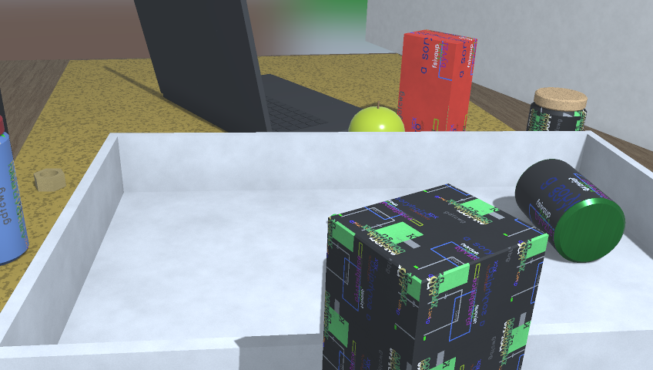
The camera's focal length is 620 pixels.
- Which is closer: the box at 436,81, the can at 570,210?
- the can
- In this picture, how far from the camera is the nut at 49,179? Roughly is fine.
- 0.75 meters
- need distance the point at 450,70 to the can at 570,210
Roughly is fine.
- 0.32 meters
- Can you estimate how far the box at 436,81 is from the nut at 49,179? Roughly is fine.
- 0.53 meters
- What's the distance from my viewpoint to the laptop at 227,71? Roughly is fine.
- 0.88 meters
